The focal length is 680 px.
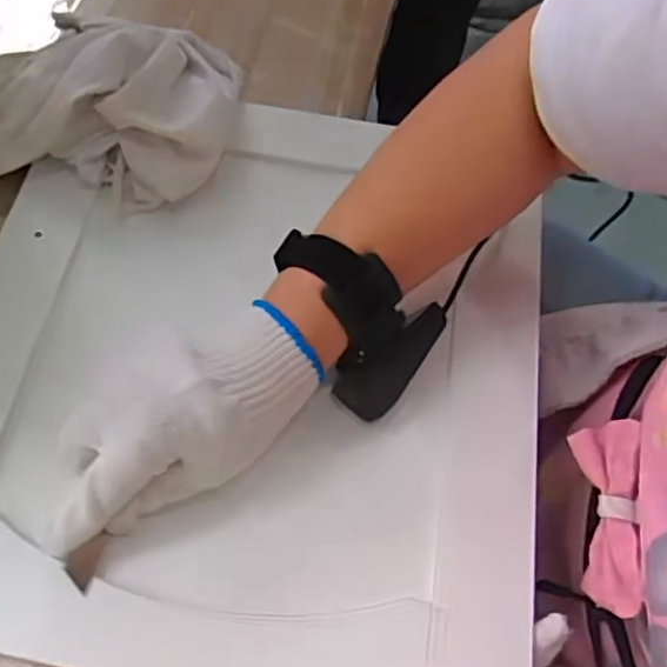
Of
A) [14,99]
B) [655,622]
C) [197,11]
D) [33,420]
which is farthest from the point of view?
[197,11]

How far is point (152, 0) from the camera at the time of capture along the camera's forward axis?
581 millimetres

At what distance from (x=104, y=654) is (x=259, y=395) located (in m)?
0.143

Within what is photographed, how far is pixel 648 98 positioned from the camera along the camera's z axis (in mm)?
306

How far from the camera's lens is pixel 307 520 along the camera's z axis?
1.153 feet

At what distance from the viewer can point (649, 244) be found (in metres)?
0.591

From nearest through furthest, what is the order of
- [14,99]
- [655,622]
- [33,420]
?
[655,622] < [33,420] < [14,99]

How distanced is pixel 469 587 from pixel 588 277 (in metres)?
0.342

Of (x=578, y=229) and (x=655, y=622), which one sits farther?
(x=578, y=229)

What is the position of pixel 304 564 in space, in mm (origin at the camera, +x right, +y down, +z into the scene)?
(-17, 120, 337)

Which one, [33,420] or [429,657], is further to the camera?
[33,420]

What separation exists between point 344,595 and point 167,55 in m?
0.358

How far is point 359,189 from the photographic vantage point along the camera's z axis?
0.379 metres

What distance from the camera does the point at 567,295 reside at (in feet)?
1.996

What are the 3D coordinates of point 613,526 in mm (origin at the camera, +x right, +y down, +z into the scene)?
(131, 96, 339)

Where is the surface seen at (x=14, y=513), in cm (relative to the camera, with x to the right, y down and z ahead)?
(-16.5, 9.3, 32.2)

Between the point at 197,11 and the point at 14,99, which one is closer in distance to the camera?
the point at 14,99

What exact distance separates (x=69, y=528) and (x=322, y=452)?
141 mm

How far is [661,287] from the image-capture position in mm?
586

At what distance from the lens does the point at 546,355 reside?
0.499m

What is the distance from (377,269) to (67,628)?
0.751 ft

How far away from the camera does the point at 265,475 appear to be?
14.18 inches

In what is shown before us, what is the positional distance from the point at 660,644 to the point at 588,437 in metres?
0.106
